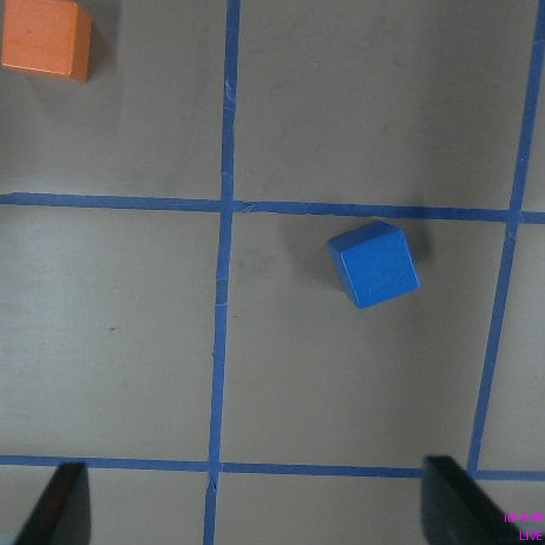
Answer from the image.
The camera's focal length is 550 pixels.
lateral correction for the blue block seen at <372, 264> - right
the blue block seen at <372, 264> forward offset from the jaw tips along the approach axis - 25.5 centimeters
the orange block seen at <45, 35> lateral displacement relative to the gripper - left by 12.6 centimeters
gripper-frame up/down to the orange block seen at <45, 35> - up by 19.5 centimeters
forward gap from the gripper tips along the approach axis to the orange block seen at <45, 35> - 23.7 centimeters
